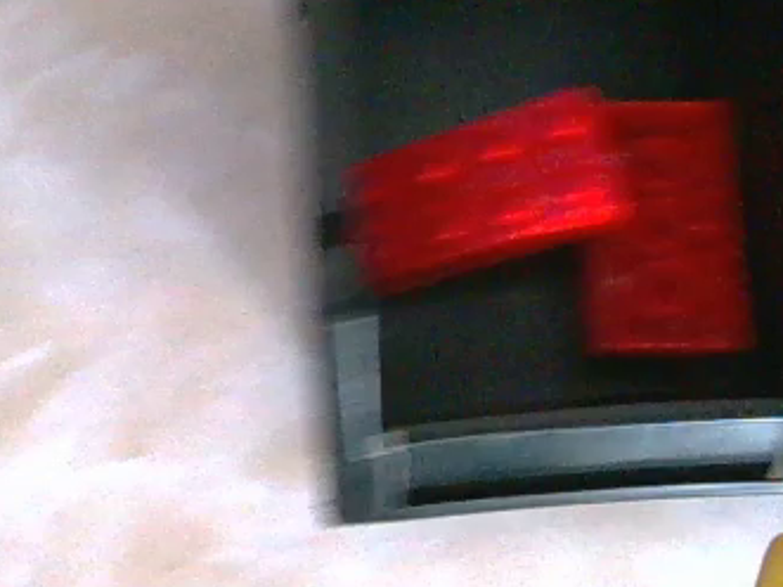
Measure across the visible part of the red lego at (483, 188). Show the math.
Real size ≈ 3.4 cm
Endpoints: (462, 125), (507, 258)
Apparent size = √((507 - 462)² + (258 - 125)²) = 140 px
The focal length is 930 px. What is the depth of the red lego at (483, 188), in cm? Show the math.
Distance = focal length · real size / apparent size = 930 · 3.4 / 140 = 22.6 cm
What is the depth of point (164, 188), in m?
0.264
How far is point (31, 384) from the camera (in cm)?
25.1
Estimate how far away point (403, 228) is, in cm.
22.8
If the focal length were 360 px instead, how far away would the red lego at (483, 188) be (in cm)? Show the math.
Distance = focal length · real size / apparent size = 360 · 3.4 / 140 = 8.7 cm
